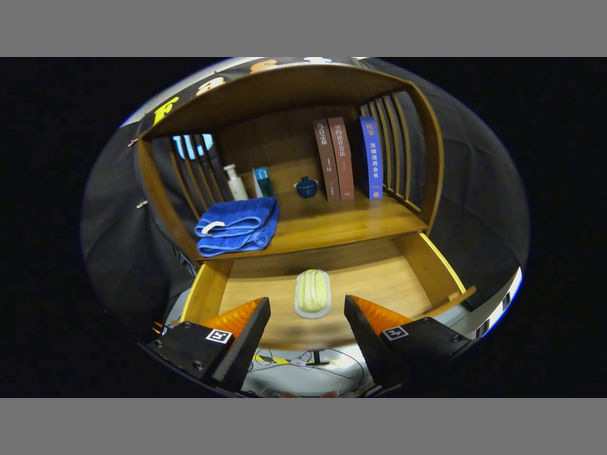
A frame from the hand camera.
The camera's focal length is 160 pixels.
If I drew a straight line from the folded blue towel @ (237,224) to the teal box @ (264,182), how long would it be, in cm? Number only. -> 18.8
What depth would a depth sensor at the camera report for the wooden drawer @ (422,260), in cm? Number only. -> 26.7
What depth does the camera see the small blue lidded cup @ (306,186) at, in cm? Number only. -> 44.0
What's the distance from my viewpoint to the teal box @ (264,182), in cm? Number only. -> 41.0
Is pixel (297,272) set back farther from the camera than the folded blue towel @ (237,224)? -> yes
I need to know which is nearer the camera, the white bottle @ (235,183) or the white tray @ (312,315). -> white tray
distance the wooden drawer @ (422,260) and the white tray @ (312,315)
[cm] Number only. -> 26.6
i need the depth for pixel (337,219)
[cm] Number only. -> 34.3
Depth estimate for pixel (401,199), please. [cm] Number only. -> 34.8
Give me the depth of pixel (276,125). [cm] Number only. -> 39.0
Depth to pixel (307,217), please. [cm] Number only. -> 37.1
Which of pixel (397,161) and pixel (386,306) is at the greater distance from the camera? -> pixel (397,161)
